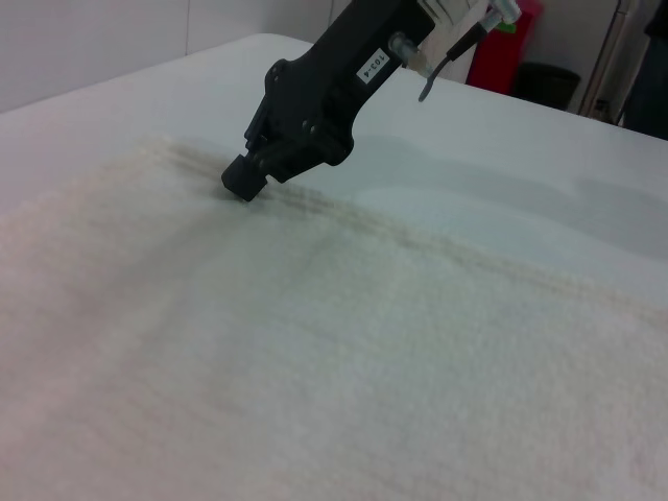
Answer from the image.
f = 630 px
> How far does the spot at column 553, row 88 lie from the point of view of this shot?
117.6 inches
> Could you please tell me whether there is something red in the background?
Yes, there is a red object in the background near the top of the photo.
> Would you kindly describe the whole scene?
A black robotic gripper reaches down from the top of the photo to the edge of a pale cloth spread over a smooth white surface. A light-coloured wall is behind it on the left, and a red object and some dark items are in the background on the right.
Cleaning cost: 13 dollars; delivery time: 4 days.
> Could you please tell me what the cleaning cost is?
The cleaning cost is 13 dollars.
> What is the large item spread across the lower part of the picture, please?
It is a pale, off-white cloth that looks like a towel.
